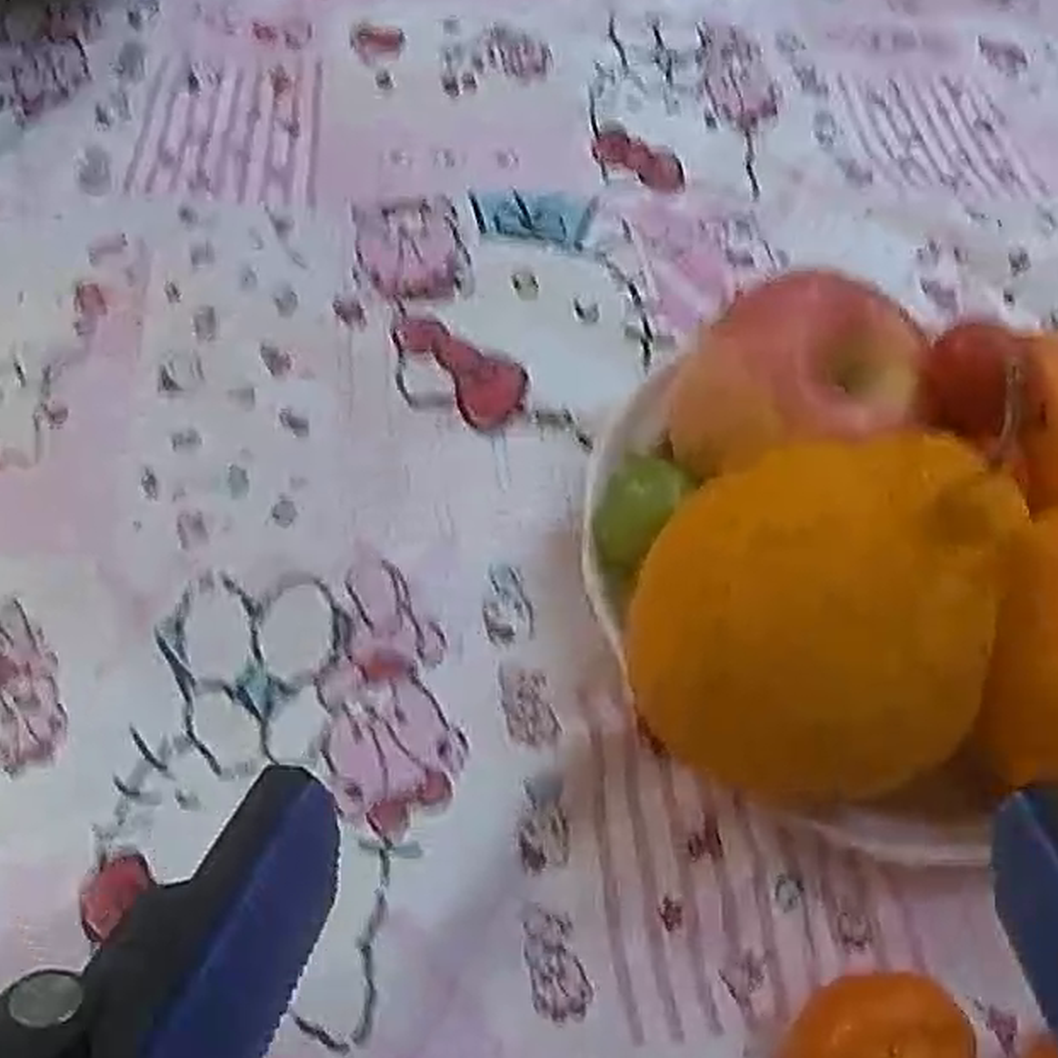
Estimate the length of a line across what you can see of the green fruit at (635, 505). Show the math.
Actual size ≈ 3.4 cm
Edges: (599, 559), (668, 458)
Size in the image = √((668 − 599)² + (559 − 458)²) = 122 px
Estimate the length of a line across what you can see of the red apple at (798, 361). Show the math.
Actual size ≈ 7.6 cm
Edges: (670, 393), (922, 331)
Size in the image = √((922 − 670)² + (393 − 331)²) = 260 px
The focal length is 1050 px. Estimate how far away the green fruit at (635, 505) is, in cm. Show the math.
Depth = focal length × actual size / size in the image = 1050 × 3.4 / 122 = 29.3 cm
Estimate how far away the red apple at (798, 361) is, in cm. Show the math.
Depth = focal length × actual size / size in the image = 1050 × 7.6 / 260 = 30.7 cm
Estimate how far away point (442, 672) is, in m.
0.281
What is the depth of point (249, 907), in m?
0.092
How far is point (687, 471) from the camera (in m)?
0.291
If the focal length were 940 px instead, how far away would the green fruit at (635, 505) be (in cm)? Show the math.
Depth = focal length × actual size / size in the image = 940 × 3.4 / 122 = 26.2 cm
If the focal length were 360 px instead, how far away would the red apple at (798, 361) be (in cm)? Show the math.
Depth = focal length × actual size / size in the image = 360 × 7.6 / 260 = 10.5 cm
